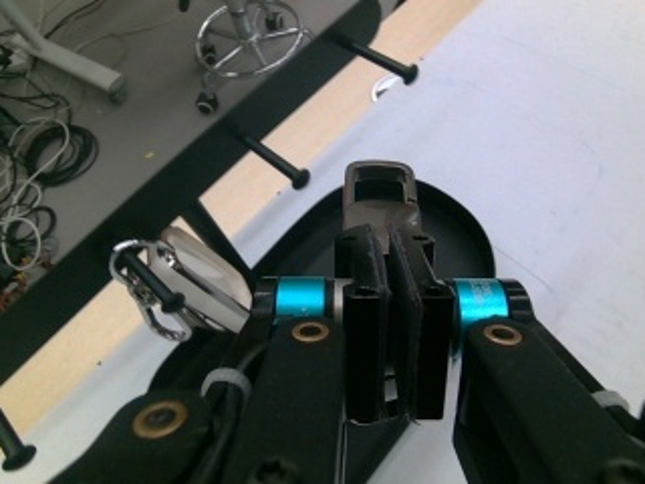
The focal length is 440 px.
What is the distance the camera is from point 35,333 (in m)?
0.17

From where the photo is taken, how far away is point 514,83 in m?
0.40

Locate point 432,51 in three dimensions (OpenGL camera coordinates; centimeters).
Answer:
(11.0, 19.1, -43.3)

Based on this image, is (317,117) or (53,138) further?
(53,138)

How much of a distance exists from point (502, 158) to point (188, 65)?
50.73 inches

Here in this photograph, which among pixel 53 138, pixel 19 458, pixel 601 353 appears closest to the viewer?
pixel 19 458

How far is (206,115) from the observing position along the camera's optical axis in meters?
1.31

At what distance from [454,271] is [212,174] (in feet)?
0.69

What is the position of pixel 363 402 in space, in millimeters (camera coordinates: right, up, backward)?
(8, -31, -85)

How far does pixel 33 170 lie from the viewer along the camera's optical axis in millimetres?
1308

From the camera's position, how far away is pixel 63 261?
158 millimetres

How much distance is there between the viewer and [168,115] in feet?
4.37

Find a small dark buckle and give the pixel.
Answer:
(379, 192)

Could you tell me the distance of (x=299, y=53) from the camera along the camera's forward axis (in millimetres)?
185

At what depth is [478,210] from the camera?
35.1 centimetres

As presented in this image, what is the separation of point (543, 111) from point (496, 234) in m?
0.13

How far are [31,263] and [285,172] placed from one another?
1.24 metres

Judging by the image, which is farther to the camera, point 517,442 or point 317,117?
point 317,117

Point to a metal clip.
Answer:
[146,293]
